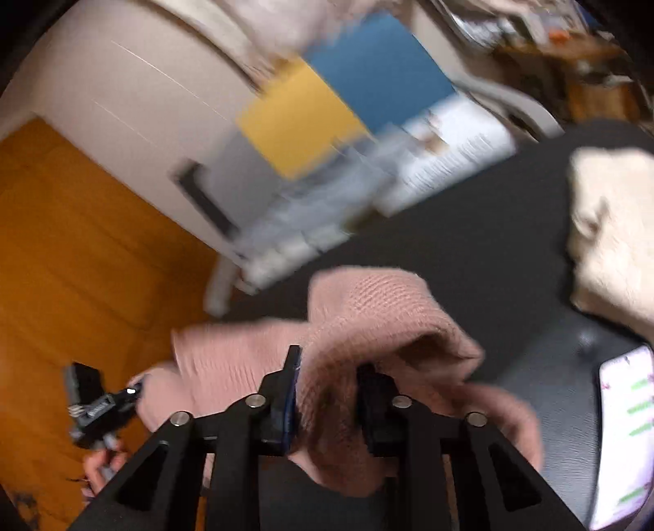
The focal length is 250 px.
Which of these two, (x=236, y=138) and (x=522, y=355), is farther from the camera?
(x=236, y=138)

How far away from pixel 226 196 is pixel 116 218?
31.48 inches

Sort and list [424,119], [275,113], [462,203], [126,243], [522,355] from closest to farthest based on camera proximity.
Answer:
[522,355]
[462,203]
[424,119]
[275,113]
[126,243]

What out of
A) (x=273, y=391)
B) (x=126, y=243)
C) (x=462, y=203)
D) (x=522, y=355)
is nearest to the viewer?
(x=273, y=391)

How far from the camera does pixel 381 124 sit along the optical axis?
73.4 cm

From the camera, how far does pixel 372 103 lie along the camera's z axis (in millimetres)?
691

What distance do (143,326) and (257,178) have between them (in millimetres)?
955

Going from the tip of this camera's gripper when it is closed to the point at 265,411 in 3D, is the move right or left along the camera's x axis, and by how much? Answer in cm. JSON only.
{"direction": "left", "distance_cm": 2.2}

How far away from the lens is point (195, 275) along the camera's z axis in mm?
1483

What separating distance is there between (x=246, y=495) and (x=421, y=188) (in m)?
0.699

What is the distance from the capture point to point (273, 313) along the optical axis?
20.00 inches

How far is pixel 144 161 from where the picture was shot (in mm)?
1082

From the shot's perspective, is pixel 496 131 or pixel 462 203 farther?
pixel 496 131

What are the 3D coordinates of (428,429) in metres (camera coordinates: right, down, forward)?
(0.031, 0.043, 0.063)

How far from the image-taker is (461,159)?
524 millimetres

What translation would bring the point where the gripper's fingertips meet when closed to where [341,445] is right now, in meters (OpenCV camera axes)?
(0.005, 0.029, -0.041)

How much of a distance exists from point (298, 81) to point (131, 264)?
4.111 ft

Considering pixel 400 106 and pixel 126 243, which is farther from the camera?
pixel 126 243

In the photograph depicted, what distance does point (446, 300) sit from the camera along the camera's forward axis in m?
0.268

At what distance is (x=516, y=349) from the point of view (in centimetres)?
18.2

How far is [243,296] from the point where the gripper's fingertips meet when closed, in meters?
0.582

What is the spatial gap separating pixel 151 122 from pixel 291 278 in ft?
4.271

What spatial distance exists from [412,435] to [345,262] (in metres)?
0.385

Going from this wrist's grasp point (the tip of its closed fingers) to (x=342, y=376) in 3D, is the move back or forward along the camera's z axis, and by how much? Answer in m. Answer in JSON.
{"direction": "back", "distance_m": 0.040}

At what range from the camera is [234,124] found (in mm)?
835

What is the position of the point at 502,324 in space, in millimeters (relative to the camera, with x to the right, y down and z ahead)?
(175, 39, 205)

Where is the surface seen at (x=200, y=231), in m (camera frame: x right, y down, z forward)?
(-0.872, -0.376, 1.552)
